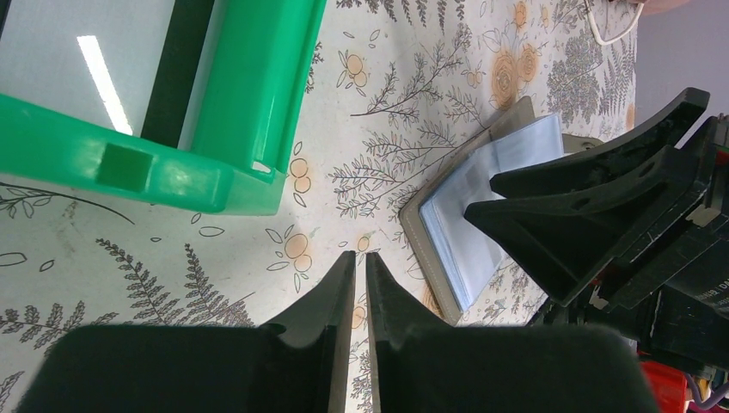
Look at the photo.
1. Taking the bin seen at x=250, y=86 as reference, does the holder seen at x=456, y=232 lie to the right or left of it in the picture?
Right.
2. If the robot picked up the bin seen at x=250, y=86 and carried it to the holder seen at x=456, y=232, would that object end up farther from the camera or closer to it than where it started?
Farther.
